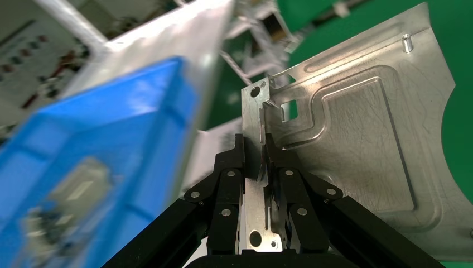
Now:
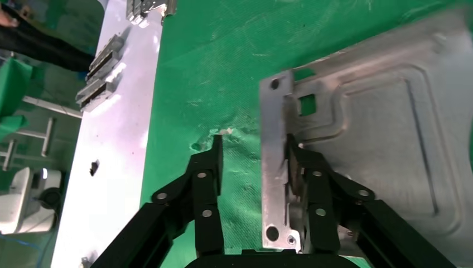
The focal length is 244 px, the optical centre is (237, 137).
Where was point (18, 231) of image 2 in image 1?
out of view
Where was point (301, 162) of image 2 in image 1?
on the gripper
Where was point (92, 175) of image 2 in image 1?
out of view
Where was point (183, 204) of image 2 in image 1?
on the gripper
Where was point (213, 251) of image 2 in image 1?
on the gripper
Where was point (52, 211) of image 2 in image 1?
out of view
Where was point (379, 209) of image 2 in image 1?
on the gripper
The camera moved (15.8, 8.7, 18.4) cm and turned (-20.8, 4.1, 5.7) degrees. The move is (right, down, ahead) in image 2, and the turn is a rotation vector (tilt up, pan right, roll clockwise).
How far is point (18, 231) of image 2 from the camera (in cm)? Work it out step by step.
Match in image 1: out of view, so can't triangulate
Depth by eye ~ 194.1 cm
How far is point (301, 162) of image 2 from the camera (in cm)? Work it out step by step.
Match in image 1: it moves with the camera, so can't triangulate
Depth by eye ~ 12.6 cm
